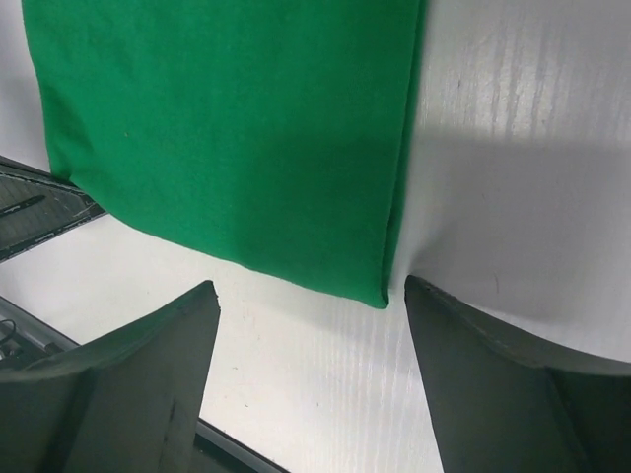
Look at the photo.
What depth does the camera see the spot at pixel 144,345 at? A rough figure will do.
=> 9 cm
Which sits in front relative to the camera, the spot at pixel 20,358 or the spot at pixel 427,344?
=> the spot at pixel 427,344
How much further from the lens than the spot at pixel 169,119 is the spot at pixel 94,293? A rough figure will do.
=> 13 cm
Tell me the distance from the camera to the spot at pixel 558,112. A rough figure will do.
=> 12 cm
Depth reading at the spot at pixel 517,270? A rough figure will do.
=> 14 cm
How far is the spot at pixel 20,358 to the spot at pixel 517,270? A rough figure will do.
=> 52 cm
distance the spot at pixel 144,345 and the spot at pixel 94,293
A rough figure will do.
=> 26 cm
